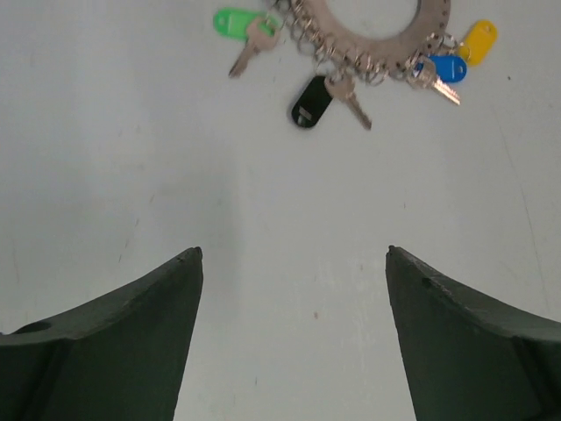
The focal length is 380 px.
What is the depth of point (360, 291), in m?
0.290
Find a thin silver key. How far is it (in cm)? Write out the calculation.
Location: (260, 41)
Opposite edges: (229, 71), (273, 23)
Size in pixels = √((273 − 229)² + (71 − 23)²) = 65 px
Actual size ≈ 5.2 cm
Depth = focal length × actual size / size in pixels = 380 × 5.2 / 65 = 30.4 cm
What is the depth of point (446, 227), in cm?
30.7
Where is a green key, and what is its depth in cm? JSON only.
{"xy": [231, 19], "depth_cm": 28.7}
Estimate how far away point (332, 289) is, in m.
0.286
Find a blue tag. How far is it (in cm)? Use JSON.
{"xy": [451, 66], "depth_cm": 31.3}
